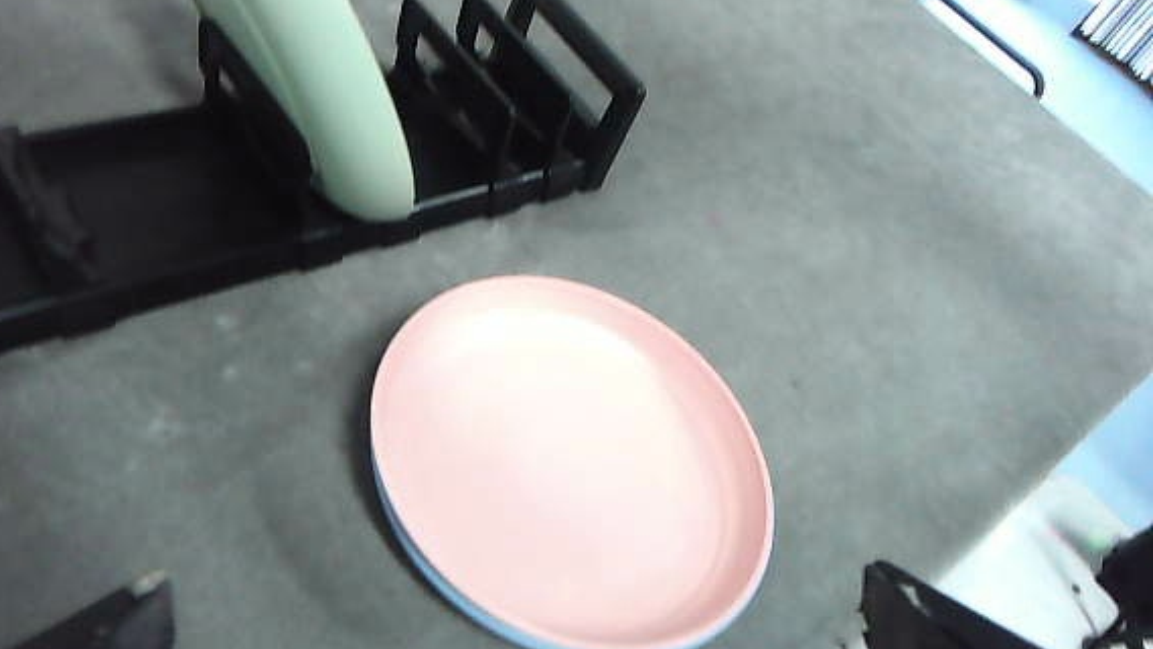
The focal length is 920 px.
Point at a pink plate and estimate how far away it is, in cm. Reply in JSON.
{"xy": [570, 465], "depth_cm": 45.4}
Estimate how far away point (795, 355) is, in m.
0.562
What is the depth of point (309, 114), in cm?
38.7
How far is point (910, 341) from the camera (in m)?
0.604
